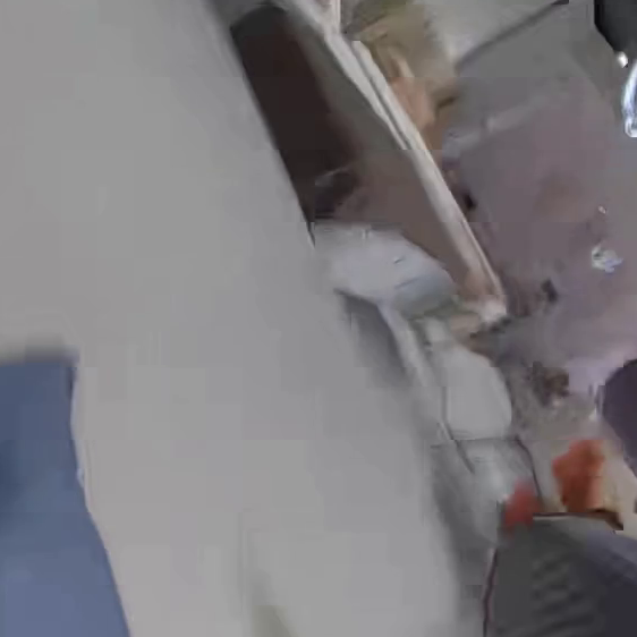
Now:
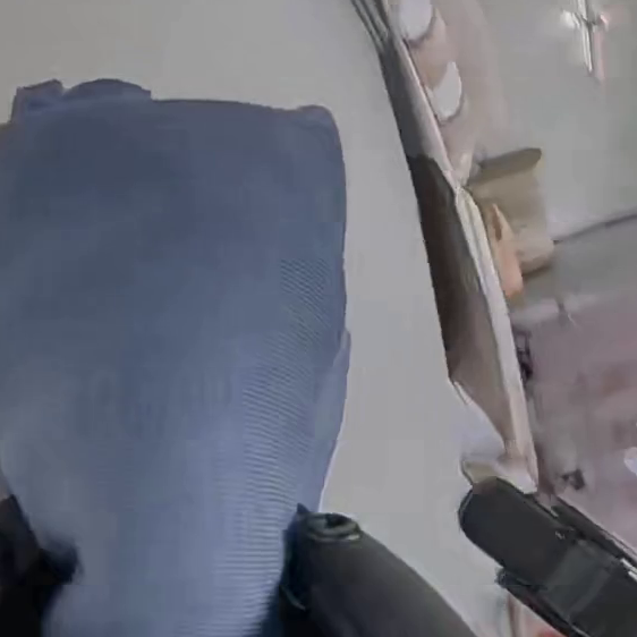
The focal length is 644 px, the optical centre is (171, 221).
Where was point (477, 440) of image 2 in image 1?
[413, 280]
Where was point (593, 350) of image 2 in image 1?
[526, 164]
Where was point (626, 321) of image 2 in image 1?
[552, 127]
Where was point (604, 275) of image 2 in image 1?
[517, 89]
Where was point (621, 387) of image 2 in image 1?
[564, 191]
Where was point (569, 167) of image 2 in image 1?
out of view
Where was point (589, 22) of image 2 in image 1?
out of view
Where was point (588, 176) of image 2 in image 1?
out of view
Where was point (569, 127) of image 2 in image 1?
out of view
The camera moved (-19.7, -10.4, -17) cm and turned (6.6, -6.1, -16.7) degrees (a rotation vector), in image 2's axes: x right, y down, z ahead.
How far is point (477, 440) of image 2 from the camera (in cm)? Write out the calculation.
Same point in image 1: (413, 280)
Lens distortion: too large to triangulate
Depth ≈ 259.6 cm
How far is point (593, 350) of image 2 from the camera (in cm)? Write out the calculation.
Same point in image 1: (526, 164)
Lens distortion: too large to triangulate
Depth ≈ 583.3 cm
